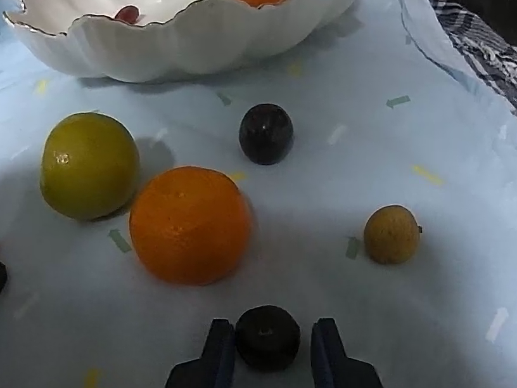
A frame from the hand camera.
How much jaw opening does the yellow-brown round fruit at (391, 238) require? 2.2cm
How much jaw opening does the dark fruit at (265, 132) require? 2.5cm
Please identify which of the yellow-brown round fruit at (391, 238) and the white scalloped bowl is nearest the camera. The yellow-brown round fruit
